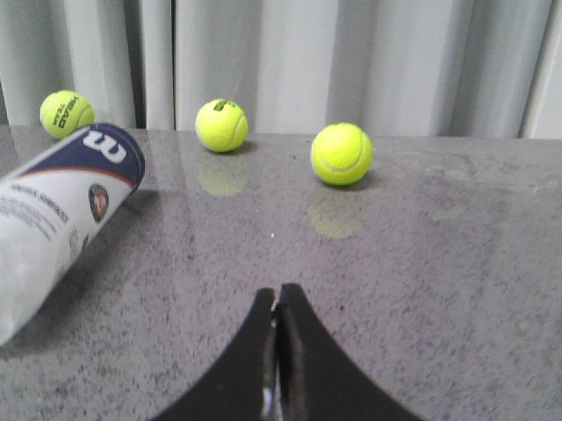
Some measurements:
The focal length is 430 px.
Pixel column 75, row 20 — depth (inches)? around 24.3 inches
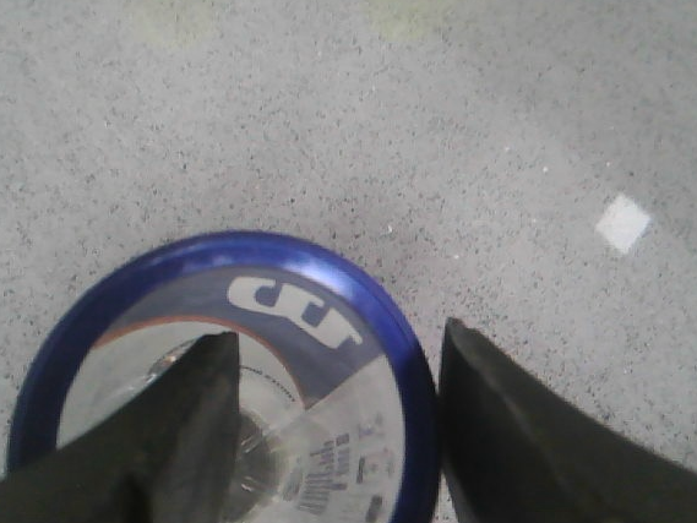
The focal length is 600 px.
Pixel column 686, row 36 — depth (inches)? around 18.7 inches
